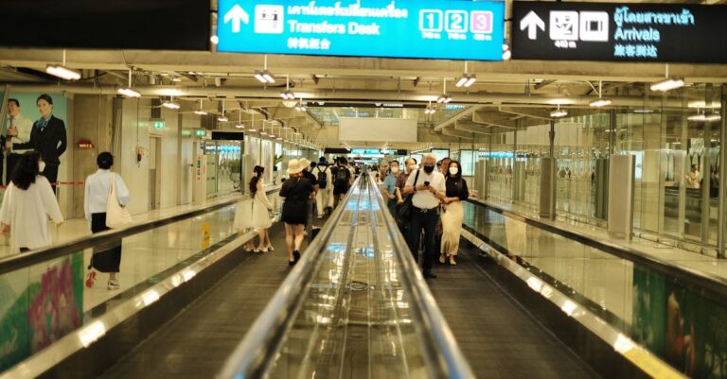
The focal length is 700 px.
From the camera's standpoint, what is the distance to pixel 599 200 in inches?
844

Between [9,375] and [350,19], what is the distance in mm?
6095

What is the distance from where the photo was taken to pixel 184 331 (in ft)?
22.5

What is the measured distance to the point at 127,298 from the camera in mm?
6395

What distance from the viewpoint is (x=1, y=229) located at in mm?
6988

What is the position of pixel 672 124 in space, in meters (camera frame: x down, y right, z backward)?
(-1.58, 7.46, -16.83)

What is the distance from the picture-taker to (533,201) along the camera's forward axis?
27.6 meters

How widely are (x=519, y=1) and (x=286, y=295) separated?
266 inches

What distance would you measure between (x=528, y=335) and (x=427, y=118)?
118 feet

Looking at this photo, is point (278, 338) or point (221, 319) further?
point (221, 319)

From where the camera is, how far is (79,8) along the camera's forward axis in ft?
28.3

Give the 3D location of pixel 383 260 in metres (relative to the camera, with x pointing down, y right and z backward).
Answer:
(0.78, 0.22, -7.63)

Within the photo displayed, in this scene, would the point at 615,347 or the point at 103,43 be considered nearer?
the point at 615,347

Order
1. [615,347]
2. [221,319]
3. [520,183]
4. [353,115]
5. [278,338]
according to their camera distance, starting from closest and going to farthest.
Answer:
[278,338] → [615,347] → [221,319] → [520,183] → [353,115]

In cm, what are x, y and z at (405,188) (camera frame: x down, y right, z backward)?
(-1, 60, -987)

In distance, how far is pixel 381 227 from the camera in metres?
8.96

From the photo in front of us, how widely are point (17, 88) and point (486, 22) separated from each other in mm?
10904

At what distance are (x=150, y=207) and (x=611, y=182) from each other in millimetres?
14771

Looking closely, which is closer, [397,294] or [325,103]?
[397,294]

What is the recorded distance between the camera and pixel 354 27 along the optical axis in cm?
901

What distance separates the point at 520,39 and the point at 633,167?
775cm

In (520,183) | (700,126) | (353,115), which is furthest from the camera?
(353,115)

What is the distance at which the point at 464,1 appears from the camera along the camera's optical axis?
930 cm
